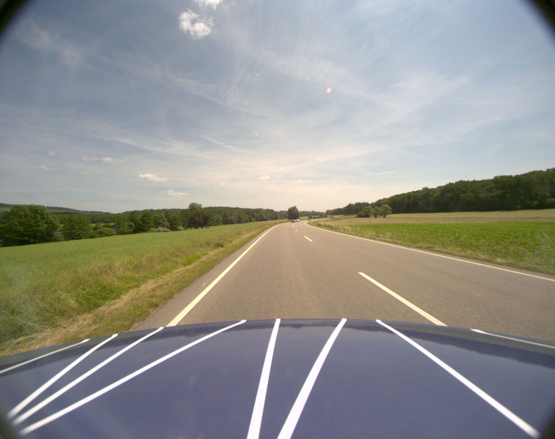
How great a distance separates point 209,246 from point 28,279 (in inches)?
330

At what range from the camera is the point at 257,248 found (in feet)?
37.2

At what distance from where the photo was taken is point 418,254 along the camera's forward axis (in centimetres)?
851

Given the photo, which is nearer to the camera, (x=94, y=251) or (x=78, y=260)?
(x=78, y=260)

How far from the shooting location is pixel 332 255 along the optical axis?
877cm

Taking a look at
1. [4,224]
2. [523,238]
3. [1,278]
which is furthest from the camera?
[4,224]

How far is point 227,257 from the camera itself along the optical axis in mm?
8885

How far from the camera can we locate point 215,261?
318 inches

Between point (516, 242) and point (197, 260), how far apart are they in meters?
23.9

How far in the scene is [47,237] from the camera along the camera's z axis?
76.5 metres

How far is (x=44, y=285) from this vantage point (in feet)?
20.7

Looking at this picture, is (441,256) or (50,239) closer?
(441,256)

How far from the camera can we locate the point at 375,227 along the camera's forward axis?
132 feet

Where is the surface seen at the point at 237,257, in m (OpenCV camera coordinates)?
(-1.85, 1.61, 8.69)

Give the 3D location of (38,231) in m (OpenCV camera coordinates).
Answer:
(-89.83, 3.57, 72.74)

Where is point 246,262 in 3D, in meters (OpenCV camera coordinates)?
(-1.26, 1.61, 7.76)

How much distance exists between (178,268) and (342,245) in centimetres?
890

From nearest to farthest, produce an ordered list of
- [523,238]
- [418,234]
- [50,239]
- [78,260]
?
1. [78,260]
2. [523,238]
3. [418,234]
4. [50,239]

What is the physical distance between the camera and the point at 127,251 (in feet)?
45.2

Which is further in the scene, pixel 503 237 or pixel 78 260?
pixel 503 237

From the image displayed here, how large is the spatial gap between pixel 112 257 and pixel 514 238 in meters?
33.9

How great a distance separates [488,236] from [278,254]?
24002 mm

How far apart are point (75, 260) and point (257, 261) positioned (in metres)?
11.3
